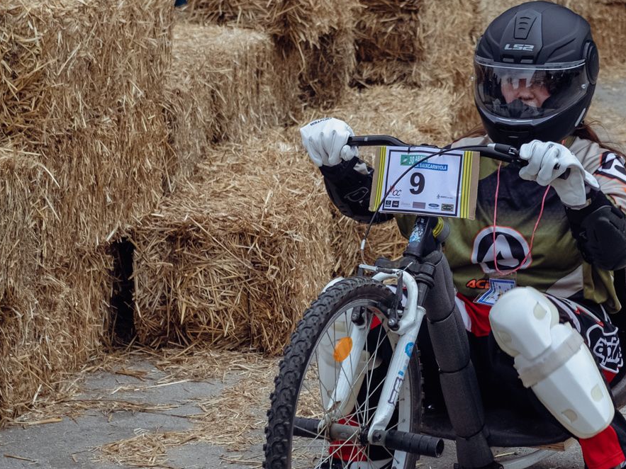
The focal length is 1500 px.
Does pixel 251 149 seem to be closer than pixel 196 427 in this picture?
No

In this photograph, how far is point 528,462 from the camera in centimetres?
446

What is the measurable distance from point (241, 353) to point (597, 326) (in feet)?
7.18

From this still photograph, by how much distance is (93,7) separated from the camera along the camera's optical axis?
574 centimetres

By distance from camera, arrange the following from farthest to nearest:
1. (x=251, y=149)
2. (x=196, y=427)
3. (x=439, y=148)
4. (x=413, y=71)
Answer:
(x=413, y=71) > (x=251, y=149) > (x=196, y=427) > (x=439, y=148)

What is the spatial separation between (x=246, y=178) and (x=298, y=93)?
1844 millimetres

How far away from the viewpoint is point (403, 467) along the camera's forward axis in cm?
419

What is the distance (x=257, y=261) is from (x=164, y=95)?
2.98ft

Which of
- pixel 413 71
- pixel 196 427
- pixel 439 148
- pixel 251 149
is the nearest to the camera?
pixel 439 148

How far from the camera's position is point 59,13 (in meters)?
5.54

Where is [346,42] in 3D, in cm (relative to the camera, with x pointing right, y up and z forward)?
(19, 110, 866)

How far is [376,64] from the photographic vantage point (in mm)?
9173

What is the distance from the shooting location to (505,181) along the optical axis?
4.49m

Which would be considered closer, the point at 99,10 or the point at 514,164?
the point at 514,164

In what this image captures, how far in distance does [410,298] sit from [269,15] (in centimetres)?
424

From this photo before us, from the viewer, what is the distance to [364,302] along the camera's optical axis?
397cm

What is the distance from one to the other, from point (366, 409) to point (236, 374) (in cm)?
184

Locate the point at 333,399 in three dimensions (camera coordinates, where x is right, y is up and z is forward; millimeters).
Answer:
(56, -446, 4050)

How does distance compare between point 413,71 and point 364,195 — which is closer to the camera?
point 364,195

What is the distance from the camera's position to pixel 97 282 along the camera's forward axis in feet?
20.4

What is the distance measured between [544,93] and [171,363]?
242 centimetres

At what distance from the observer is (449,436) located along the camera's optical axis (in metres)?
4.30

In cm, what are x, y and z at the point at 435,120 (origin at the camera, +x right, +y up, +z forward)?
(65, 61, 792)
